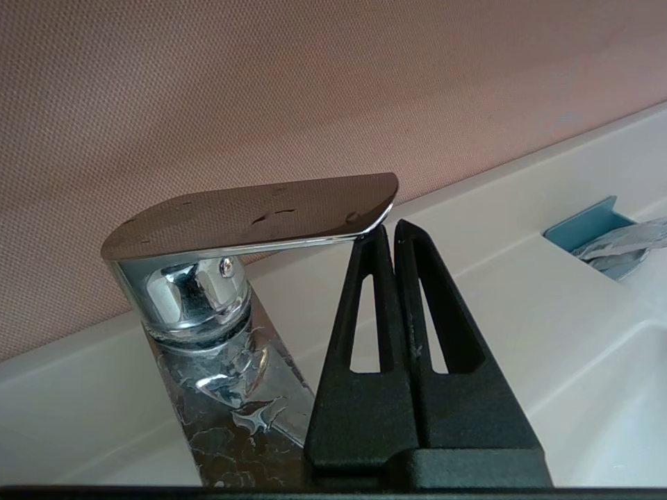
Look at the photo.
Check if point (561, 378) is closer to camera than point (579, 303). (Y/N)
Y
Check if point (537, 362) is closer to camera than point (553, 287). (Y/N)
Y
Would point (161, 420) be more than 75 cm from the camera in this shot? (Y/N)
N
